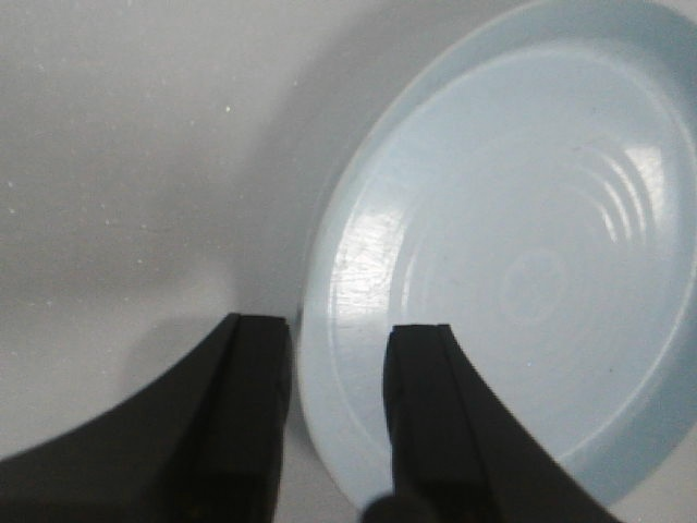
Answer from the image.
Operator: What's the camera's distance to pixel <263, 448>? [inches]
Robot: 3.0 inches
Operator: At what distance from the camera does pixel <389, 348> appear? [inches]
Robot: 4.4 inches
Operator: If I'm looking through this camera, how far away is pixel <460, 22>? [inches]
Robot: 6.2 inches
